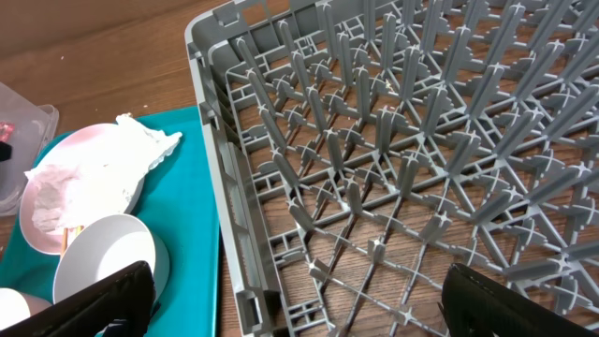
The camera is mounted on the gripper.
Q: How far in front of the end effector tip, along its axis, is the grey dish rack at <421, 140>?
A: 24.2 cm
Q: How far is the grey dish rack at <421, 140> laterally from where the fingertips are?
A: right 13.4 cm
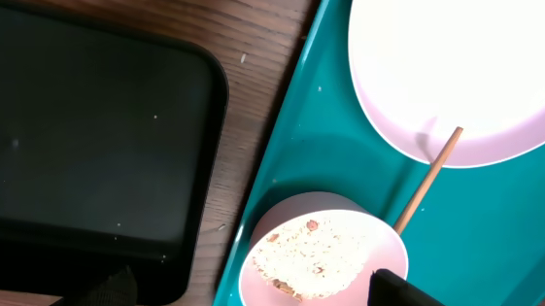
Q: How far in front of the end effector tip, along its axis, is the black tray at <59, 140>?
A: 12.8 cm
Q: How far is the black tray at <59, 140> laterally from where the fingertips are?
A: left 13.1 cm
